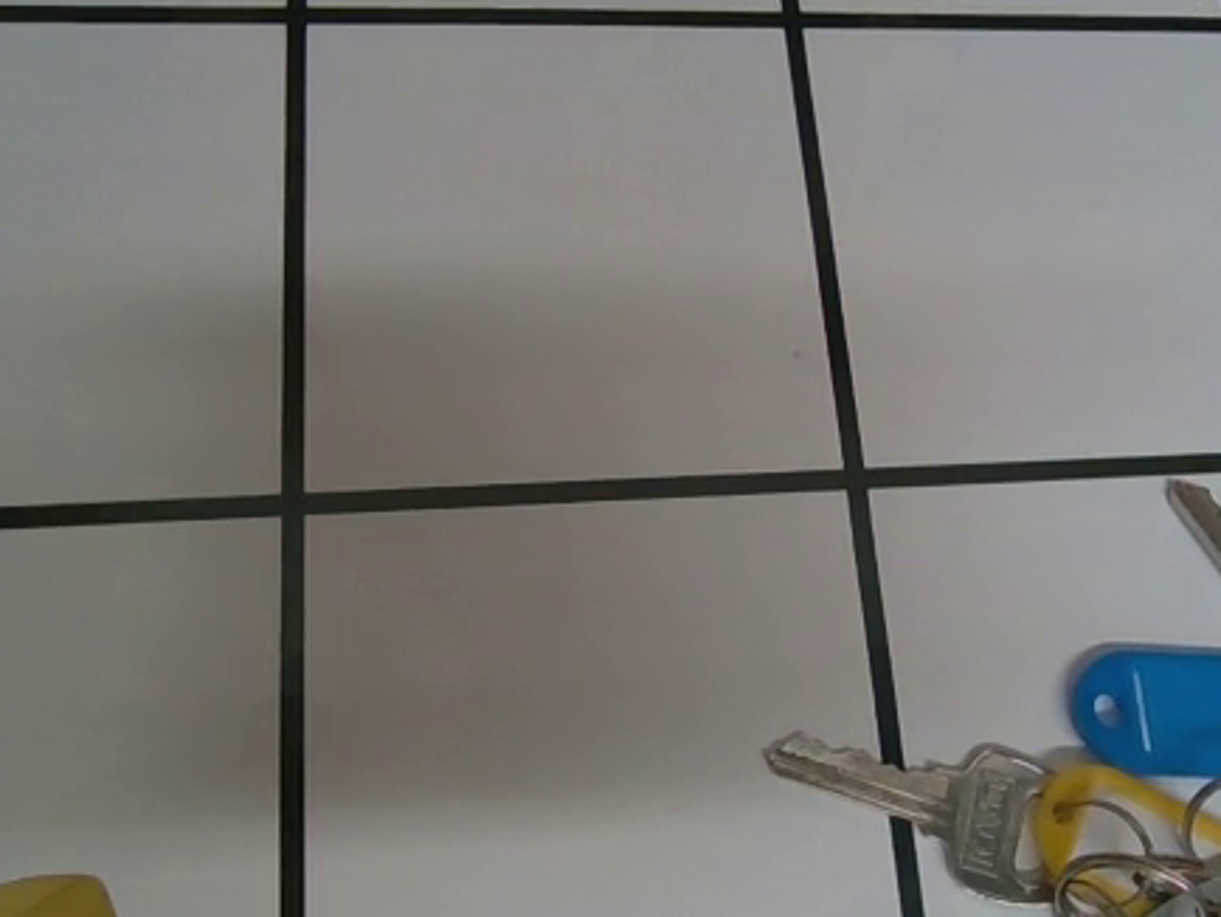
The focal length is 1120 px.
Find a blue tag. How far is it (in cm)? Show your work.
Position in the image: (1157, 710)
Edges: (1199, 777), (1204, 651)
Apparent size = √((1204 − 1199)² + (777 − 651)²) = 126 px
Actual size ≈ 2.2 cm
Depth = focal length × actual size ÷ apparent size = 1120 × 2.2 ÷ 126 = 19.6 cm
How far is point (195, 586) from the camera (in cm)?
18.6
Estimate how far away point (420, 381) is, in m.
0.20
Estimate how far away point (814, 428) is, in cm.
20.5
